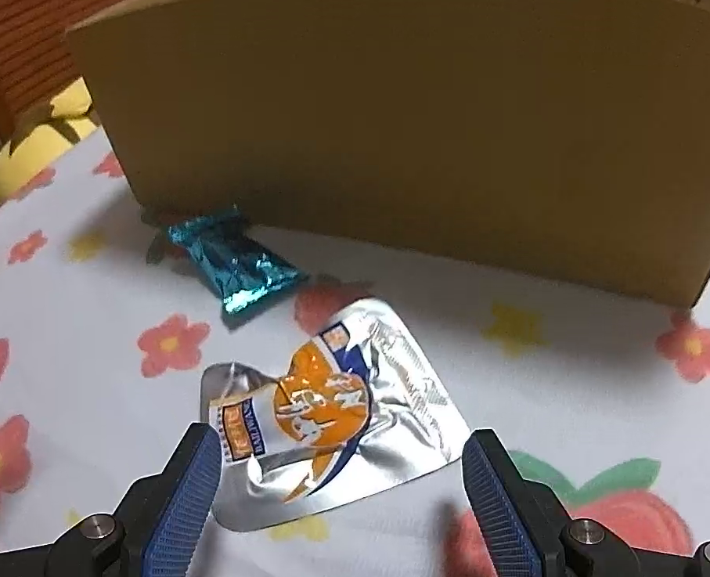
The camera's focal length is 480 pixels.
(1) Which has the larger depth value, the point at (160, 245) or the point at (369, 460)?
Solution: the point at (160, 245)
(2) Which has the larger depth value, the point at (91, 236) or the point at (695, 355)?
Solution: the point at (91, 236)
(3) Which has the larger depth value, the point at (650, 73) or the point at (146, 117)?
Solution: the point at (146, 117)
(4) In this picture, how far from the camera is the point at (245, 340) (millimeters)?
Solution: 190 mm
